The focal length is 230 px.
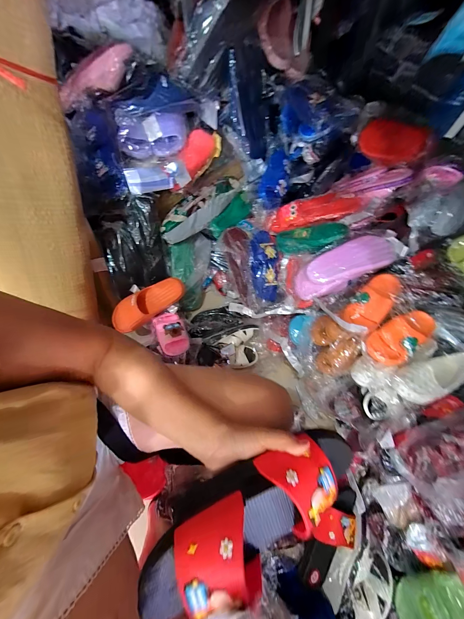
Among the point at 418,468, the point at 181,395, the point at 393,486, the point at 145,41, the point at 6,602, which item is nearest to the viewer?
the point at 6,602

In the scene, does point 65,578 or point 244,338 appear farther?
point 244,338

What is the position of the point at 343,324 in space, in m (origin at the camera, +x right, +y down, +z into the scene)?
(0.285, 0.037, 0.593)

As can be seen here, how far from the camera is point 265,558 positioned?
1.736 feet

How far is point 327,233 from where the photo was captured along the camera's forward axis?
0.715m

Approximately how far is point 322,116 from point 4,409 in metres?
0.956

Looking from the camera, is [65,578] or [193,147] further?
[193,147]

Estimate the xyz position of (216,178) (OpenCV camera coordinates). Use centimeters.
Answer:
(-5.6, -46.7, 82.7)

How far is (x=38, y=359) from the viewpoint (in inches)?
8.90

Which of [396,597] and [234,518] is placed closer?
[234,518]

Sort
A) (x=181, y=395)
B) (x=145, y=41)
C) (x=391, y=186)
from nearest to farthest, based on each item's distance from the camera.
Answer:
(x=181, y=395) → (x=391, y=186) → (x=145, y=41)

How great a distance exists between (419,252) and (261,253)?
46.3 cm

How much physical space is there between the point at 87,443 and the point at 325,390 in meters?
0.649

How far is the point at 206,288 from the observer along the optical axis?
0.934 m

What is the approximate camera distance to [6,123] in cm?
42.0

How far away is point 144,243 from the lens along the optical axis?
0.752 meters

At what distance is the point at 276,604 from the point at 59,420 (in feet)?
2.037

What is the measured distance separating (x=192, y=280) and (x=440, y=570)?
947 mm

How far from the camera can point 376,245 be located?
2.146 feet

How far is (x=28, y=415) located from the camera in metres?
0.207

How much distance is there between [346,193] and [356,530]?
937 millimetres

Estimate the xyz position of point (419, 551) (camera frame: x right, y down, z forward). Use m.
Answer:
(0.402, 0.519, 0.499)

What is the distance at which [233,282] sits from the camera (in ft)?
2.876
